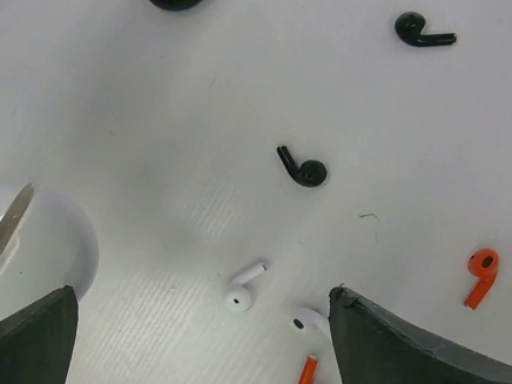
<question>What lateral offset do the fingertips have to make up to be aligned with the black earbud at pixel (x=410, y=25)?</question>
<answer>Roughly 4.4 inches right.</answer>
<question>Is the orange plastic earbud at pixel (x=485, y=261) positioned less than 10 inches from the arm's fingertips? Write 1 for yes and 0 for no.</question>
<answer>1</answer>
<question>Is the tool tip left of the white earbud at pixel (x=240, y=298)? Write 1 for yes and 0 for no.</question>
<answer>1</answer>
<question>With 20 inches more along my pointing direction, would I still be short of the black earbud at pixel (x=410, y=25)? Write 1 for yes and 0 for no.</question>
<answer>0</answer>
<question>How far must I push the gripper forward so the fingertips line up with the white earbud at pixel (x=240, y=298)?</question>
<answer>About 2.3 inches along the axis.</answer>
